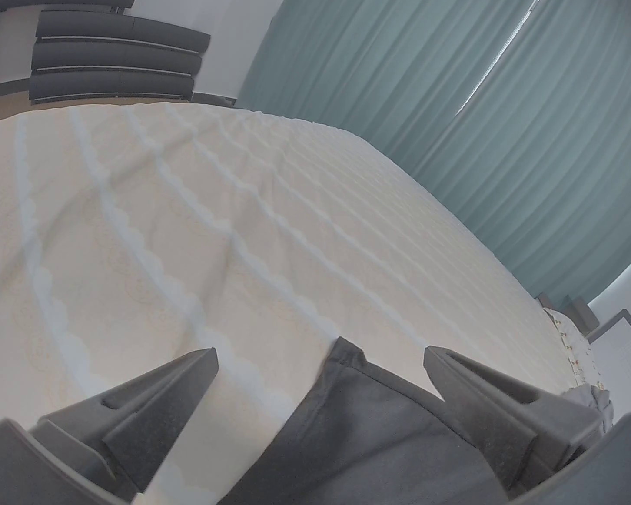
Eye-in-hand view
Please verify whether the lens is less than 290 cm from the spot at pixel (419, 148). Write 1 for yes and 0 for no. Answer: 1
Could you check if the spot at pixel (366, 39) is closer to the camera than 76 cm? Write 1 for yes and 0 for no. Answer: 0
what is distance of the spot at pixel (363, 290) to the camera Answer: 26 cm
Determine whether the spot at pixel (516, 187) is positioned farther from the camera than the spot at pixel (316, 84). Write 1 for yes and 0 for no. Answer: 0
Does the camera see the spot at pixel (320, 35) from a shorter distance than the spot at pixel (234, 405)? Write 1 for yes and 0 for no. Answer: 0
